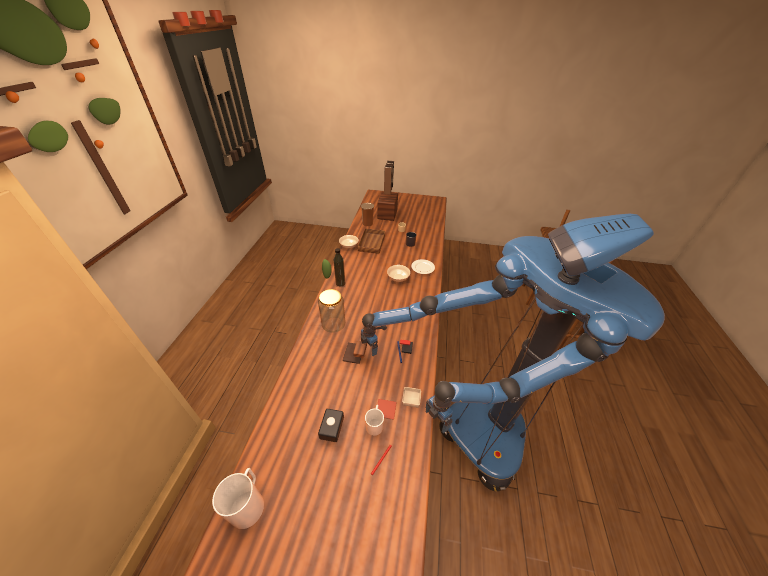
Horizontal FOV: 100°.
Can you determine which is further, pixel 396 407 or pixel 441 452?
pixel 441 452

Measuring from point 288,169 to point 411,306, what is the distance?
3351 mm

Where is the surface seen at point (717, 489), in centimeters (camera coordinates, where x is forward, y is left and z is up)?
(223.9, -231.5, -139.9)

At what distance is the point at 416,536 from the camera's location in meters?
1.247

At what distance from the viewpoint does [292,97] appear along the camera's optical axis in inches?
141.97

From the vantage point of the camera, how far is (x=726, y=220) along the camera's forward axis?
347.1 cm

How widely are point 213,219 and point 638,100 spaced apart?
4392 mm

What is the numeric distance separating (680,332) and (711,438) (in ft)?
3.879

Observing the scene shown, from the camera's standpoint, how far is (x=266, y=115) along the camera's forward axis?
3784 mm

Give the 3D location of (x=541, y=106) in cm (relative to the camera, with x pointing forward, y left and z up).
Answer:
(326.2, -159.3, 183.6)

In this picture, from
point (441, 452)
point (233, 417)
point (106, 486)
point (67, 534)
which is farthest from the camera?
point (233, 417)

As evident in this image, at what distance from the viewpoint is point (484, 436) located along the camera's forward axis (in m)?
2.204

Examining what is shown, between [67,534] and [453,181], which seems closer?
[67,534]

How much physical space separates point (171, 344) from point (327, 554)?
2616 mm

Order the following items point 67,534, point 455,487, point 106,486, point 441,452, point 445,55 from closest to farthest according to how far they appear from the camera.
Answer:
point 67,534
point 106,486
point 455,487
point 441,452
point 445,55

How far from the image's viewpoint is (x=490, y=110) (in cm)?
336.2

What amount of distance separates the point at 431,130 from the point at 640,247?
3018mm

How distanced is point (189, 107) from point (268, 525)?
10.155 feet

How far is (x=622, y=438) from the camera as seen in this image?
248.6 cm

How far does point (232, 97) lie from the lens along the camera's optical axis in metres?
3.087

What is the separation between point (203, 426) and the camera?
2.361 meters

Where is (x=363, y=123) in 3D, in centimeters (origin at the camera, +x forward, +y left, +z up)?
(365.9, 23.3, 186.6)

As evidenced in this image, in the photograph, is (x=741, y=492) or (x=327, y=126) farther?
(x=327, y=126)
